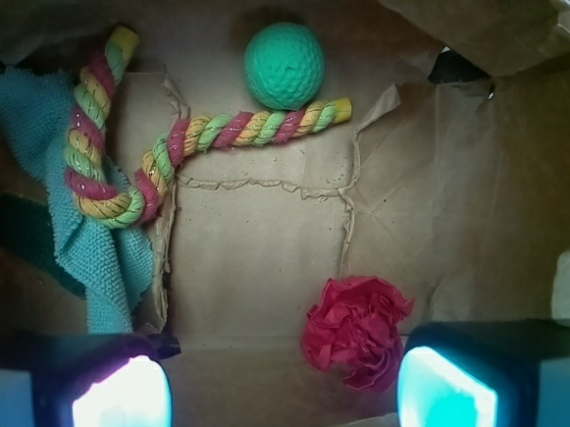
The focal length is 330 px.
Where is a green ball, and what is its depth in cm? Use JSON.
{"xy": [285, 66], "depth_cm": 15.6}
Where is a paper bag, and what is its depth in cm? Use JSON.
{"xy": [258, 244], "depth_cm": 20.3}
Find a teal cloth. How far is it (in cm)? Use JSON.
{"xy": [77, 221], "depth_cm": 15.4}
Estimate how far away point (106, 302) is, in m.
0.154
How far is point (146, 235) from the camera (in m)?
0.186
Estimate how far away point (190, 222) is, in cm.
19.9
